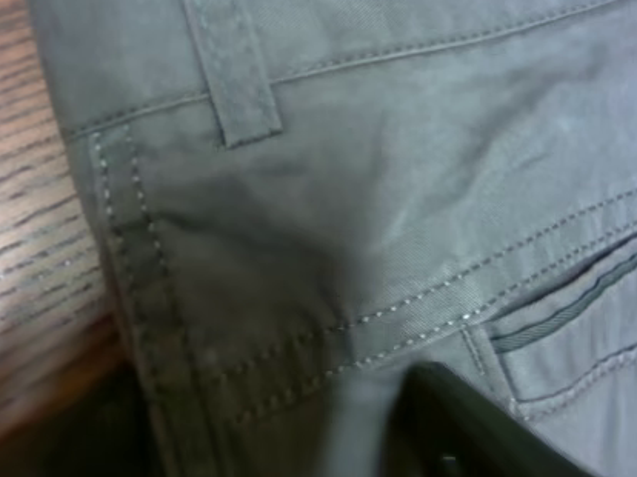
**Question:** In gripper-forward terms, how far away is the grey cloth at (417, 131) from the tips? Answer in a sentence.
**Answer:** The approach-axis offset between the TCP and the grey cloth is 0.024 meters.

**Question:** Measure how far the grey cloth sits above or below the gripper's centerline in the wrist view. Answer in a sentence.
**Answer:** In the wrist view, the vertical jog that puts the tool tip in line with the grey cloth is 0.044 meters up.

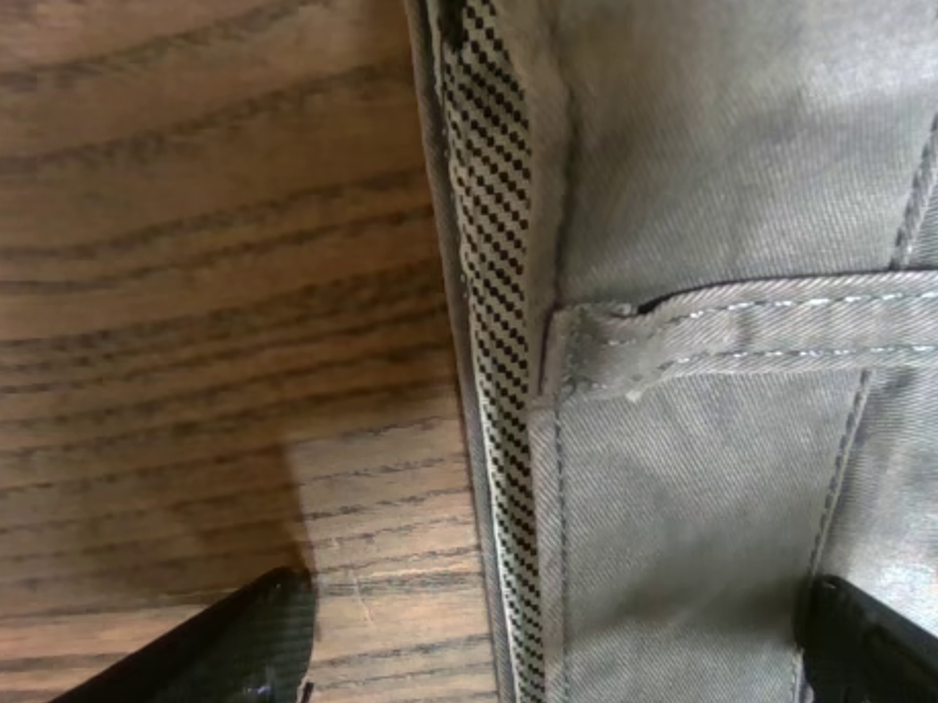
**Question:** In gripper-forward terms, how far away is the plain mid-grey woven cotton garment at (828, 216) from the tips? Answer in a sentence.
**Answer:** The approach-axis offset between the TCP and the plain mid-grey woven cotton garment is 0.009 meters.

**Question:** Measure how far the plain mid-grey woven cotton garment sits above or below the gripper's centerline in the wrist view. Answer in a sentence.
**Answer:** In the wrist view, the vertical jog that puts the tool tip in line with the plain mid-grey woven cotton garment is 0.054 meters up.

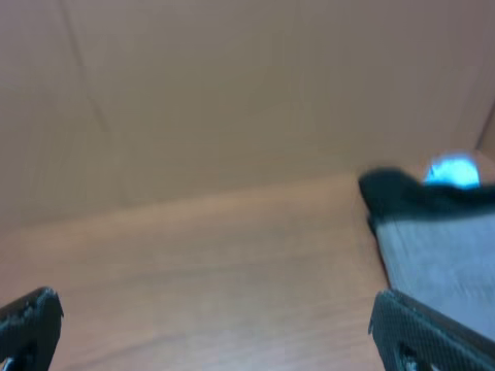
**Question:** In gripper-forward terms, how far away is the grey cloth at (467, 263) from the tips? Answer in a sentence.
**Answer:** The approach-axis offset between the TCP and the grey cloth is 0.259 meters.

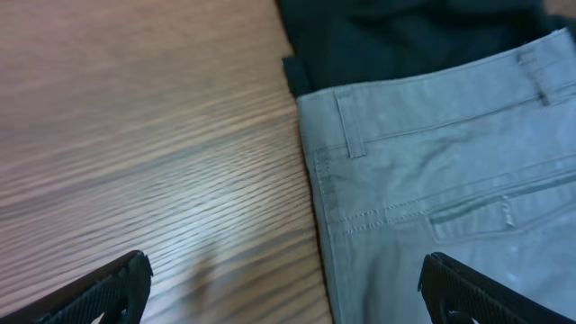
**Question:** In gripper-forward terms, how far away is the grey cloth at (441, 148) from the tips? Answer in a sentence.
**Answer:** The approach-axis offset between the TCP and the grey cloth is 0.112 meters.

